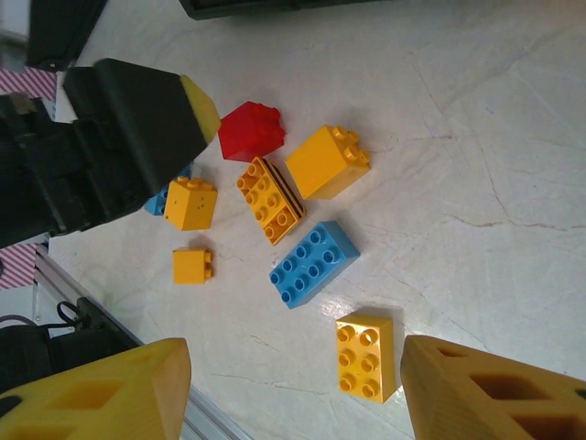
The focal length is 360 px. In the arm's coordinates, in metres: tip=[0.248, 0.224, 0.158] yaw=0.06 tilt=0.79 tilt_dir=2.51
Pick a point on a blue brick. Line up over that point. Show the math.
Blue brick: at (315, 264)
Going straight down, the gripper lands at: (449, 281)
Error right in the image ≈ -0.079 m
Error up in the image ≈ 0.008 m
Image right, in the arm's axes = (cos(yaw), sin(yaw)) = (cos(0.06), sin(0.06)) = (0.998, 0.060)
Image up, in the arm's axes = (-sin(yaw), cos(yaw)) = (-0.060, 0.998)
Move = error right × image right + error up × image up = -0.079 × (0.998, 0.060) + 0.008 × (-0.060, 0.998) = (-0.079, 0.003) m
Target = tip + move = (0.248, 0.224) + (-0.079, 0.003) = (0.169, 0.227) m
Length of the move = √((-0.079)² + 0.003²) = 0.079 m
Lined up before moving (within 0.02 m)? 0.079 ≥ 0.02, so no
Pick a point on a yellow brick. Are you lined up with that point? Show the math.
Yellow brick: at (366, 357)
Going straight down, the gripper lands at: (449, 281)
Error right in the image ≈ -0.044 m
Error up in the image ≈ -0.047 m
Image right, in the arm's axes = (cos(yaw), sin(yaw)) = (cos(0.06), sin(0.06)) = (0.998, 0.060)
Image up, in the arm's axes = (-sin(yaw), cos(yaw)) = (-0.060, 0.998)
Move = error right × image right + error up × image up = -0.044 × (0.998, 0.060) + (-0.047) × (-0.060, 0.998) = (-0.041, -0.050) m
Target = tip + move = (0.248, 0.224) + (-0.041, -0.050) = (0.207, 0.174) m
Length of the move = √((-0.041)² + (-0.050)²) = 0.065 m
Lined up (within 0.02 m)? 0.065 ≥ 0.02, so no
